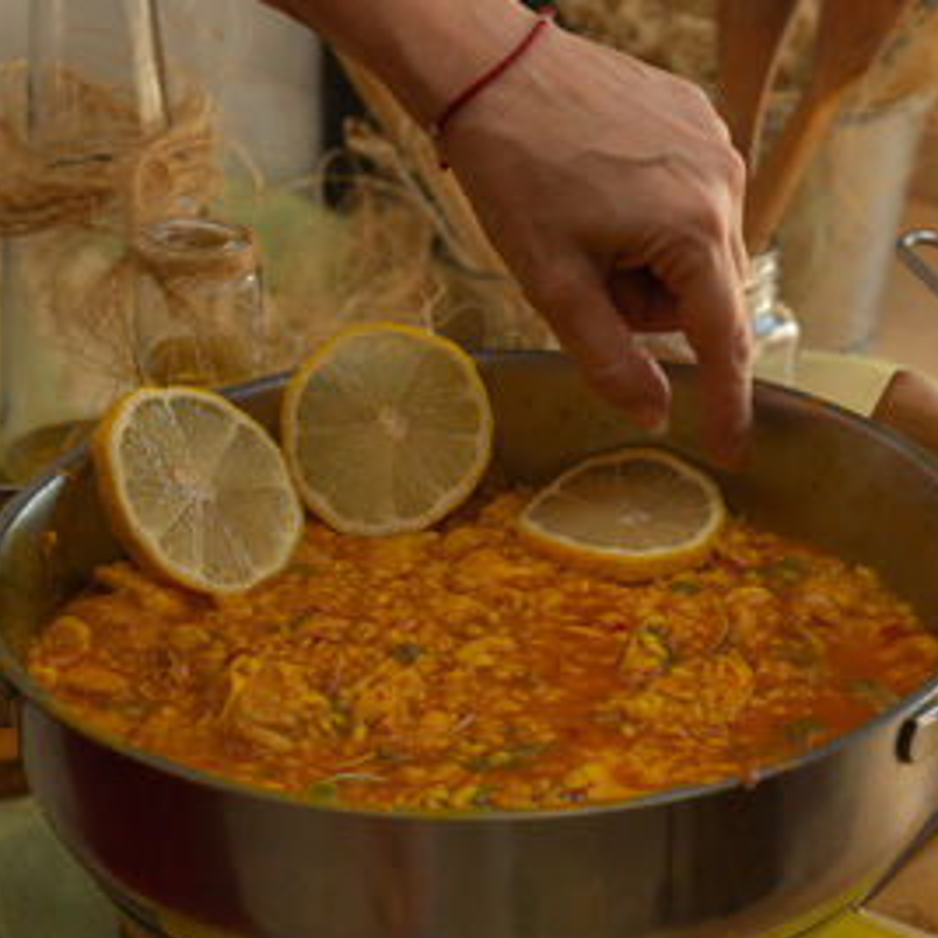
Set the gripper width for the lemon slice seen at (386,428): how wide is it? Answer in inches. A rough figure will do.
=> 3 in
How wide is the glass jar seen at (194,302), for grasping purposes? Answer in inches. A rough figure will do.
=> 2 in
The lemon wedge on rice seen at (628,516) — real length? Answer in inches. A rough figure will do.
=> 3 in
